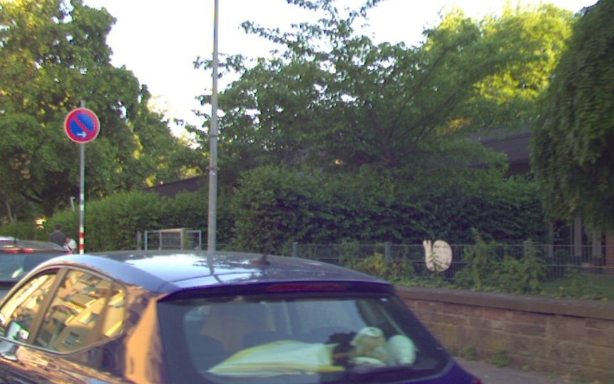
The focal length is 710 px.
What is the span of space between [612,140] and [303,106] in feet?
29.1

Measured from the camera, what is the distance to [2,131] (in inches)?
1131

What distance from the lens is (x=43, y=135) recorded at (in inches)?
1225

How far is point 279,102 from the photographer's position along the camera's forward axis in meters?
14.0

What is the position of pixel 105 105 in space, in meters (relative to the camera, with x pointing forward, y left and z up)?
(31.76, 8.90, 3.64)

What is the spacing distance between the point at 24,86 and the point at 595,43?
33975 millimetres

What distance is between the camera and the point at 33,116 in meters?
32.4

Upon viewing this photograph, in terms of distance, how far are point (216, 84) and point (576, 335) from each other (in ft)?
27.4

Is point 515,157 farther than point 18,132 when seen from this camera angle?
No

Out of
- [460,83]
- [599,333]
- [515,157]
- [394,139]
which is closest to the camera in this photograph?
[599,333]

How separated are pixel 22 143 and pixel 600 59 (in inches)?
1083

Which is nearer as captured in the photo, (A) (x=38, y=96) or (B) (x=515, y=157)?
(B) (x=515, y=157)

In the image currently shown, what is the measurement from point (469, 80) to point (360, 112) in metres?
2.49

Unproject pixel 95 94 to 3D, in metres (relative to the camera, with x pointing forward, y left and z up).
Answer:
(32.19, 9.44, 4.19)

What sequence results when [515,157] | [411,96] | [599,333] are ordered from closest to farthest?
[599,333] → [411,96] → [515,157]

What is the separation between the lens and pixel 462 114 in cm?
1403

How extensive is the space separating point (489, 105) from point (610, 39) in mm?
8239

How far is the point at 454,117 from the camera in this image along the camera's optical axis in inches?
559

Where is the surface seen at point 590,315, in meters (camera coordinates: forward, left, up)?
(6.09, -2.46, -1.04)

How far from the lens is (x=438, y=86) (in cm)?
1352

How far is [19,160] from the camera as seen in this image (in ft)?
107

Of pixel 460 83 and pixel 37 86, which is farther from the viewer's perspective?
pixel 37 86

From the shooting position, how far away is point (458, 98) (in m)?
14.2
